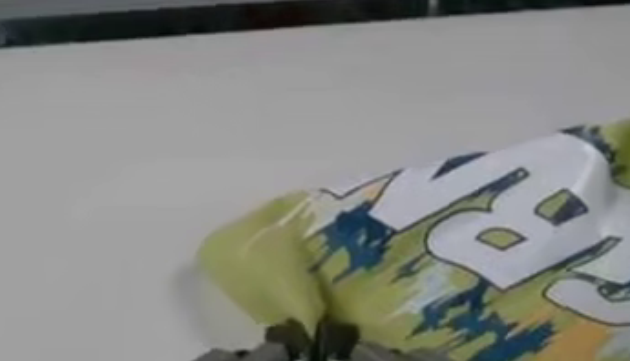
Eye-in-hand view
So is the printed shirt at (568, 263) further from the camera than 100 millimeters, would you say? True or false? True.
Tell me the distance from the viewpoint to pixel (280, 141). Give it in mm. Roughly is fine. 380 millimeters.
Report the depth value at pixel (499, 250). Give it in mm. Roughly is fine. 256 millimeters.
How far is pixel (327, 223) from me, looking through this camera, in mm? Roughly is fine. 269 millimeters.
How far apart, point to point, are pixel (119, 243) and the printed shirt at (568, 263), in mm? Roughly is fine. 204 millimeters.
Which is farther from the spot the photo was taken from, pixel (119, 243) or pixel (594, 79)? Pixel (594, 79).
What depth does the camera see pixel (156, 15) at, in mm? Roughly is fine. 1209 millimeters.
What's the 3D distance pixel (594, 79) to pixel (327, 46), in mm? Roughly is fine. 209 millimeters.
